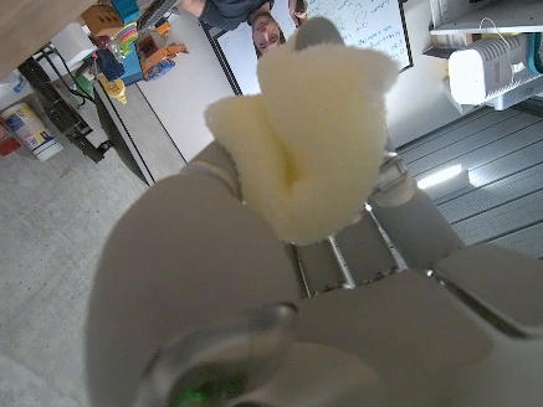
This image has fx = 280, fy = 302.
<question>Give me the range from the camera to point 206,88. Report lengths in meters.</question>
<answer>2.364m</answer>
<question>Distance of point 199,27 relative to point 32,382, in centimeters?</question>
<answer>223.2cm</answer>
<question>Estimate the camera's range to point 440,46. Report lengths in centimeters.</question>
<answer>213.2cm</answer>
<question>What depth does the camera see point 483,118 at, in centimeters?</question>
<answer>235.4cm</answer>
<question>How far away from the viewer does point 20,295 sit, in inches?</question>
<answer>36.2in</answer>
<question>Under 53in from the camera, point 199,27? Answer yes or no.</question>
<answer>No</answer>
